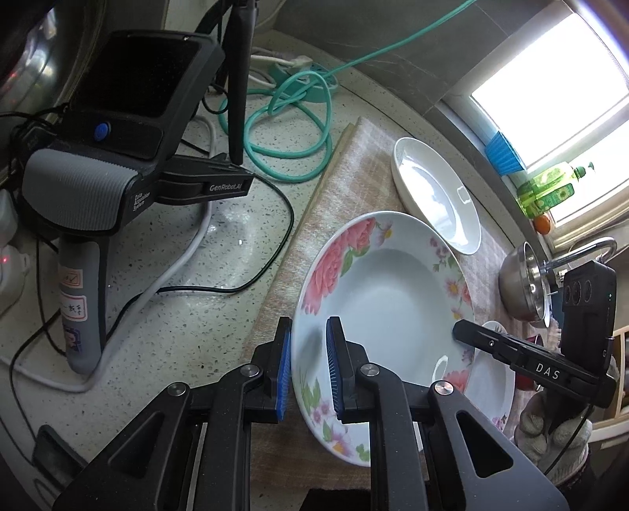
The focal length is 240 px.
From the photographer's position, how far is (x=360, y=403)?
68mm

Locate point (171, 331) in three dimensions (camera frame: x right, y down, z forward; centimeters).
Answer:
(-10.5, 5.4, 15.6)

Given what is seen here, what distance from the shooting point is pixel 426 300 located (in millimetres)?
190

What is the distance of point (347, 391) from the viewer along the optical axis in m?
0.073

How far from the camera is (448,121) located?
1.218 ft

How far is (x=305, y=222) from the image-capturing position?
0.654 feet

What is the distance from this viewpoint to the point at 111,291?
0.143 meters

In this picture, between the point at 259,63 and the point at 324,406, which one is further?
the point at 259,63

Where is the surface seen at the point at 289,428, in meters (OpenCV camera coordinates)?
(-0.015, 0.121, 0.145)

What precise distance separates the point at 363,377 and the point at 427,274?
14.1cm

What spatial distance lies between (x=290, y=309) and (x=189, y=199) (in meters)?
0.100

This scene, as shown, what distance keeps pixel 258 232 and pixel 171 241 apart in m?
0.078

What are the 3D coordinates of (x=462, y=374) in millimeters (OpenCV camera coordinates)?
(134, 100, 165)

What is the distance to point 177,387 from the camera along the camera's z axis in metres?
0.066

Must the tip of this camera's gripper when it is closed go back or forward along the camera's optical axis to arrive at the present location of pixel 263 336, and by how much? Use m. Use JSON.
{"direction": "forward", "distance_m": 0.024}

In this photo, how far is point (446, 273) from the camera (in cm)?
18.6

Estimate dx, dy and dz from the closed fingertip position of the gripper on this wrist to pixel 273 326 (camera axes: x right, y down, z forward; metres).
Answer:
(-0.025, 0.010, 0.029)

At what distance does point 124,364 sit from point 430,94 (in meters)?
0.583

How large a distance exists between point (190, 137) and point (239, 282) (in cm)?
16.9

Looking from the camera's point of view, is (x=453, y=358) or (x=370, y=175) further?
(x=370, y=175)

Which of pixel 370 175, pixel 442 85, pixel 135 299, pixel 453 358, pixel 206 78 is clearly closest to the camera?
pixel 206 78

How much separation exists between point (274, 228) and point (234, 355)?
11.9 centimetres

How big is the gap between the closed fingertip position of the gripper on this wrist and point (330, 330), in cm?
2.3

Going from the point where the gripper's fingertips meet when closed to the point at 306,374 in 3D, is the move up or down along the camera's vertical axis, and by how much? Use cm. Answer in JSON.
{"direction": "down", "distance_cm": 2.3}

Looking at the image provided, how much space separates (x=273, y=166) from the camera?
24.5cm

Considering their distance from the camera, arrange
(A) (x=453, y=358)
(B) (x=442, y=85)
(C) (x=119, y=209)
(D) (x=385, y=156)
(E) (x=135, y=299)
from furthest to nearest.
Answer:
(B) (x=442, y=85)
(D) (x=385, y=156)
(A) (x=453, y=358)
(E) (x=135, y=299)
(C) (x=119, y=209)

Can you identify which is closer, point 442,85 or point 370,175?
point 370,175
